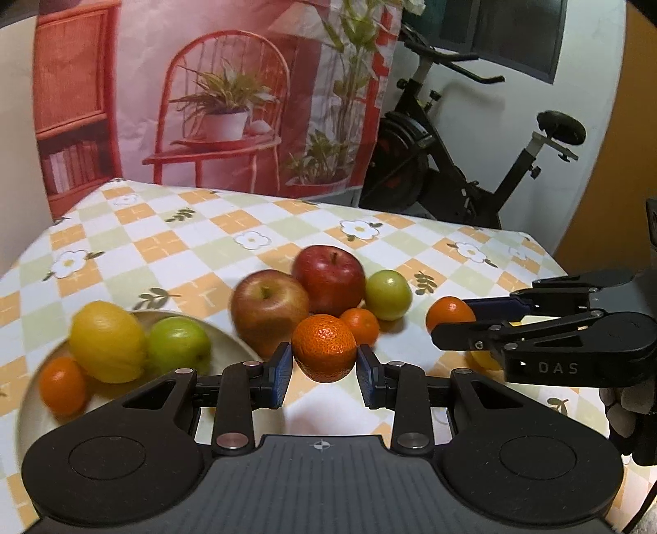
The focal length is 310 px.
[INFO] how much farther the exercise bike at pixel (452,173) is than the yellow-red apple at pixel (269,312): 802 mm
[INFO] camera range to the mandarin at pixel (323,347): 146 mm
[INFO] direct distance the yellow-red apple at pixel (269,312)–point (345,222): 269 mm
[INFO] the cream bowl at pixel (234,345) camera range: 211 mm
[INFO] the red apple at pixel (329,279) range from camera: 251 mm
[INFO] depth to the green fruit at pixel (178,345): 183 mm
